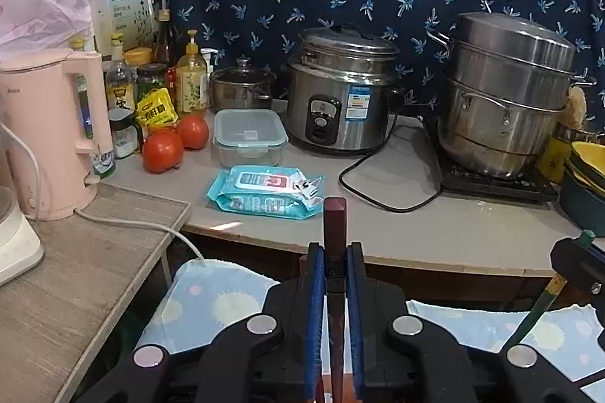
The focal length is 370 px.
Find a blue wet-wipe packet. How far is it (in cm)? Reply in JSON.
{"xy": [265, 192], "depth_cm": 59.5}
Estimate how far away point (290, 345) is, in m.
0.075
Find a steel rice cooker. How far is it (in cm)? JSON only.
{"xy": [343, 106], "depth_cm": 76.8}
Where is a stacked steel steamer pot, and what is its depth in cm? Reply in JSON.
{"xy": [506, 94], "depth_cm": 64.8}
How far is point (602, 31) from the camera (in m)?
0.833
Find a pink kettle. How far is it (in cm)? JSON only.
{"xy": [58, 133], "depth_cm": 42.4}
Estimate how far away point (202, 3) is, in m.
1.002
